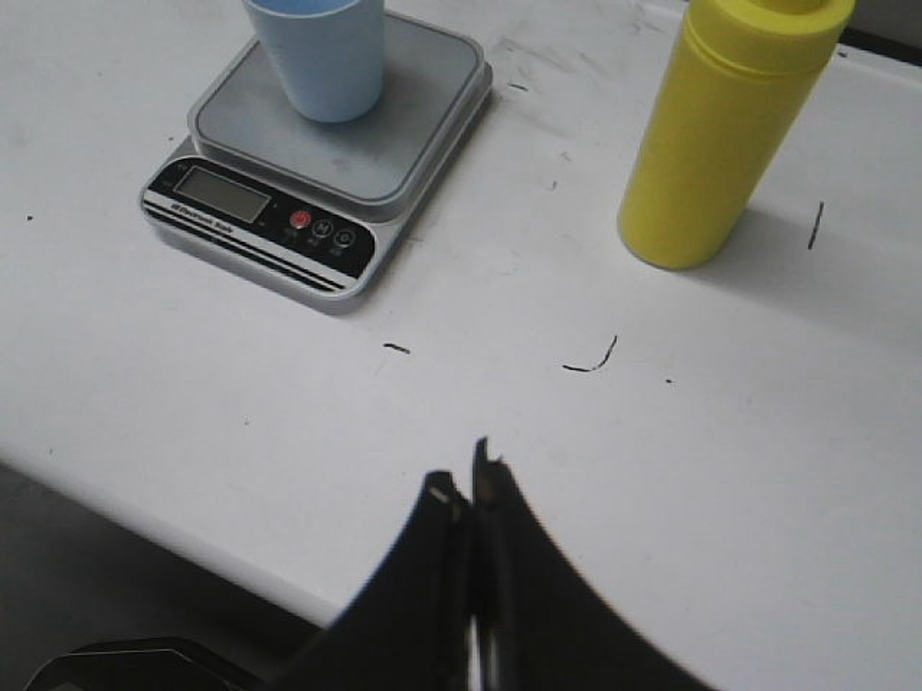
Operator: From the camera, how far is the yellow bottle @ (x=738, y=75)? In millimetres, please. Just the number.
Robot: 283
